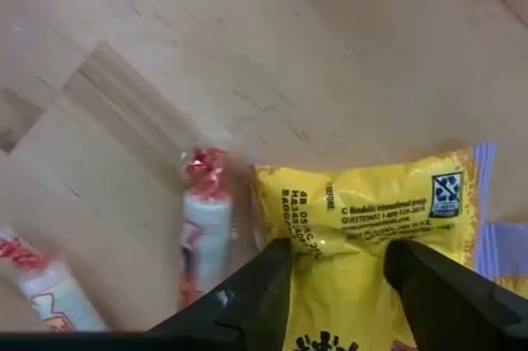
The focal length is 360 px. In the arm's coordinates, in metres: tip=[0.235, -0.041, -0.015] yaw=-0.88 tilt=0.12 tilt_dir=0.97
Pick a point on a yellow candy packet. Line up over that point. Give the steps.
Yellow candy packet: pixel (365, 223)
Going straight down, the gripper lands at: (353, 259)
Offset right in the picture ≈ 0.002 m
Offset up in the picture ≈ 0.015 m
Picture right, in the arm's axes = (cos(yaw), sin(yaw)) = (cos(-0.88), sin(-0.88)) = (0.637, -0.771)
Picture up, in the arm's axes = (-sin(yaw), cos(yaw)) = (0.771, 0.637)
Move = offset right × picture right + offset up × picture up = 0.002 × (0.637, -0.771) + 0.015 × (0.771, 0.637) = (0.013, 0.008) m
Target = tip + move = (0.235, -0.041) + (0.013, 0.008) = (0.248, -0.033) m
Distance to move = √(0.013² + 0.008²) = 0.015 m
Lined up before the move (within 0.02 m)? 0.015 < 0.02, so yes
